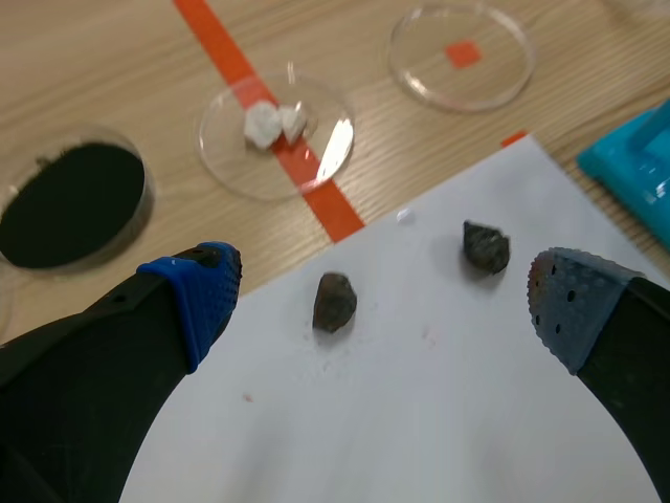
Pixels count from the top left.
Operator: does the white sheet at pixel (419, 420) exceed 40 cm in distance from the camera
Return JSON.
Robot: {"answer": false}
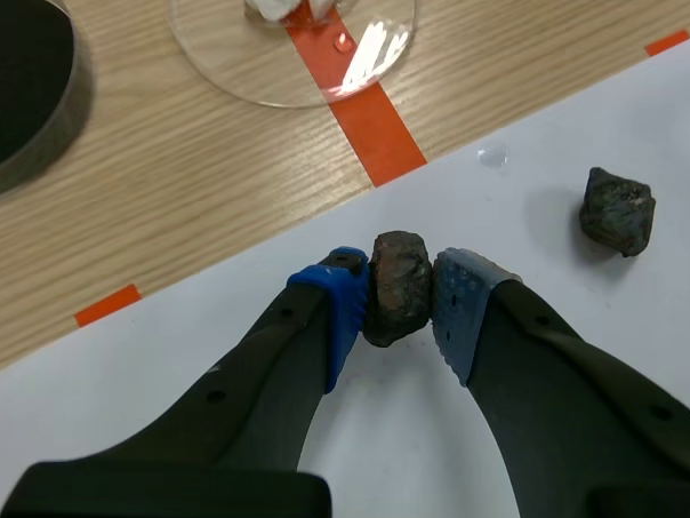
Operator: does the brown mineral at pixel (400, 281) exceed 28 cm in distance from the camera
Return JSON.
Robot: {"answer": false}
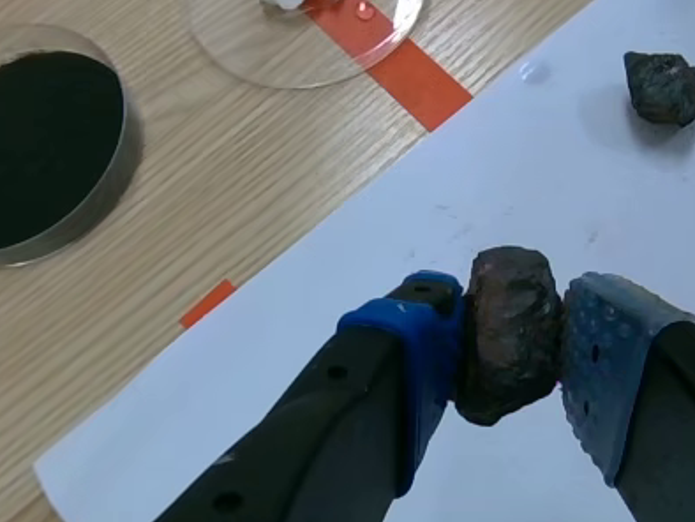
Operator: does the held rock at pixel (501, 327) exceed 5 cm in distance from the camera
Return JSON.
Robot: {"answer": true}
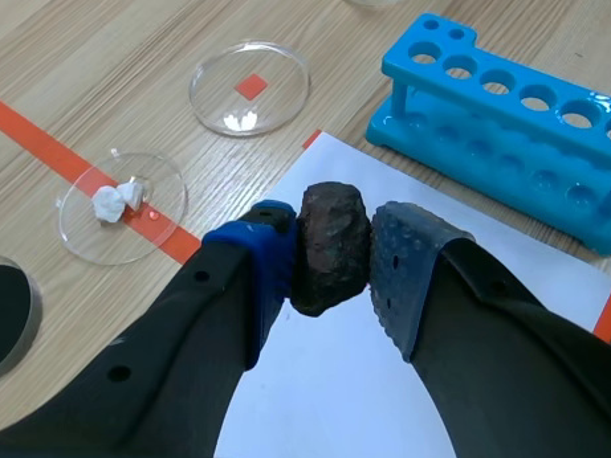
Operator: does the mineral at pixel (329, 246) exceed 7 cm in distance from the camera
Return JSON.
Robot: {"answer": true}
